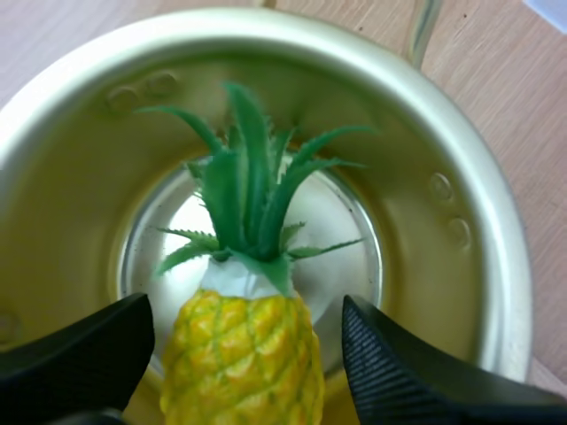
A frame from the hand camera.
farther from camera: the spot at (98, 122) than the spot at (369, 189)?
Options: No | Yes
No

depth from camera for the spot at (424, 42)
Options: 179 millimeters | 102 millimeters | 552 millimeters | 315 millimeters
179 millimeters

In terms of distance from the camera, does the spot at (533, 236) exceed the spot at (446, 319)?
Options: Yes | No
Yes

Hey, which is nearer the camera, the spot at (339, 273) or the spot at (192, 374)?
Options: the spot at (339, 273) | the spot at (192, 374)
the spot at (192, 374)

Estimate, in the real 3D scene, the distance from the spot at (192, 374) to the spot at (369, 189).
Options: 103 millimeters | 54 millimeters
103 millimeters

